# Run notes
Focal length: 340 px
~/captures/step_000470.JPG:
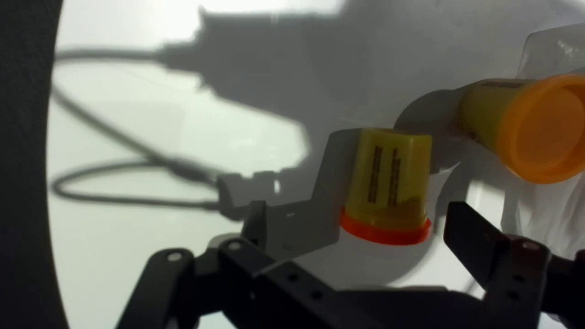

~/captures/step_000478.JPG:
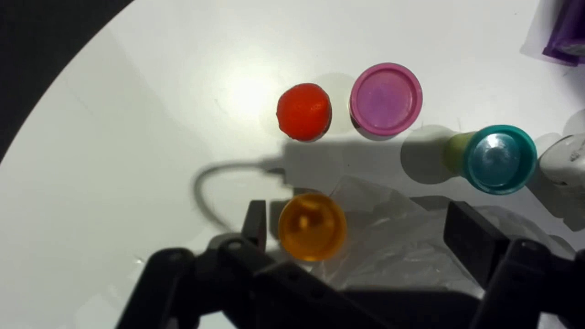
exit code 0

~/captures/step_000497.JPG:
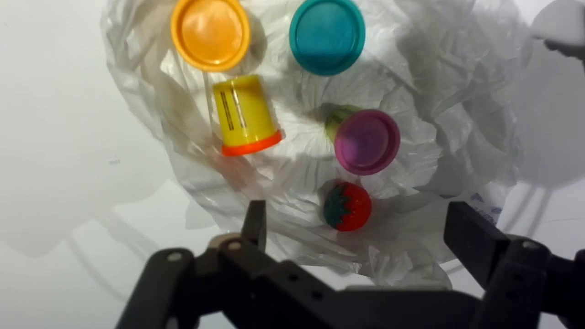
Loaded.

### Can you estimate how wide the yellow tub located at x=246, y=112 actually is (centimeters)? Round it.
4cm

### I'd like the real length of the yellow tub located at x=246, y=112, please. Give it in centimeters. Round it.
6cm

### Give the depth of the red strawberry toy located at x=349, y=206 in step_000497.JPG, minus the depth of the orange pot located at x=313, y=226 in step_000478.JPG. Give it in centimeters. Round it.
5cm

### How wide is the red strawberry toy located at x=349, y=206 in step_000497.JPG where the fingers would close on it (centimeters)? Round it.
4cm

